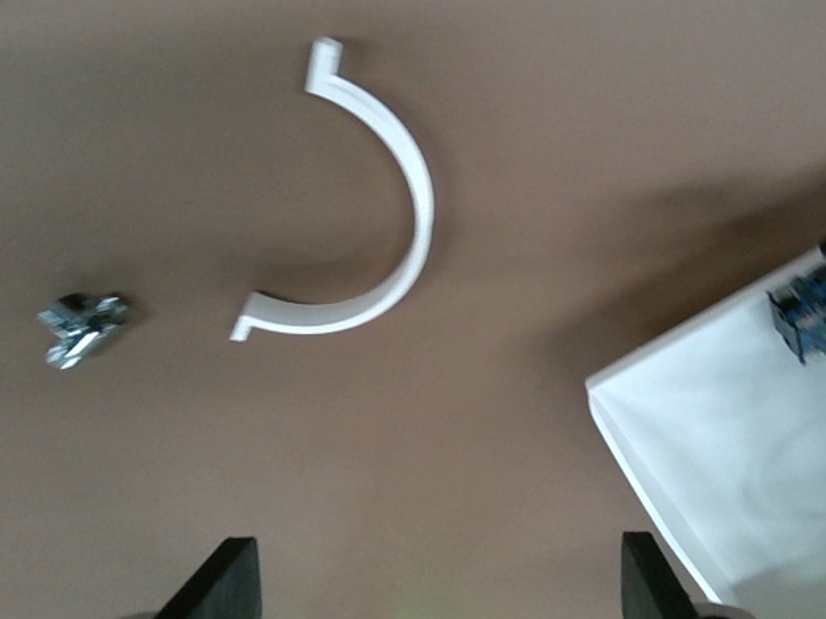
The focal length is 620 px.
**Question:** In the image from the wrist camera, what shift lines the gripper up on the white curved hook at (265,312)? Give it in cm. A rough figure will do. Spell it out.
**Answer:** left by thirteen centimetres, then up by four centimetres

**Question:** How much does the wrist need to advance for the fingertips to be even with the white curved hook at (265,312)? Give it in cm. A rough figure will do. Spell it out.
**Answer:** twenty-three centimetres

